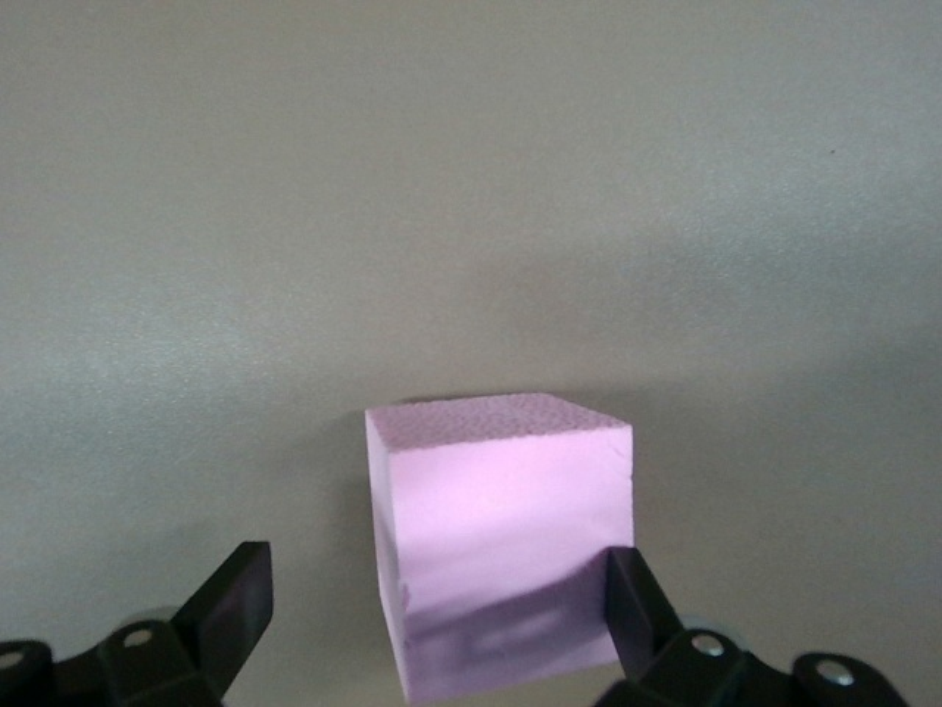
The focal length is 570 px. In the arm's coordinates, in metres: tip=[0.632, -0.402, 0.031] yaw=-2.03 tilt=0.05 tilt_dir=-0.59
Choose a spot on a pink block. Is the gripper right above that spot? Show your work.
Pink block: pixel (501, 538)
Going straight down, the gripper lands at: (439, 575)
Gap right in the picture ~ 0.017 m
Gap up in the picture ~ 0.020 m
Picture right, in the arm's axes = (cos(yaw), sin(yaw)) = (cos(-2.03), sin(-2.03)) = (-0.443, -0.896)
Picture up, in the arm's axes = (-sin(yaw), cos(yaw)) = (0.896, -0.443)
Move = gap right * picture right + gap up * picture up = 0.017 * (-0.443, -0.896) + 0.020 * (0.896, -0.443) = (0.010, -0.024) m
New position = tip + move = (0.632, -0.402) + (0.010, -0.024) = (0.642, -0.426) m
Distance to move = sqrt(0.010**2 + (-0.024)**2) = 0.026 m
Lined up (within 0.02 m)? 0.026 >= 0.02, so no
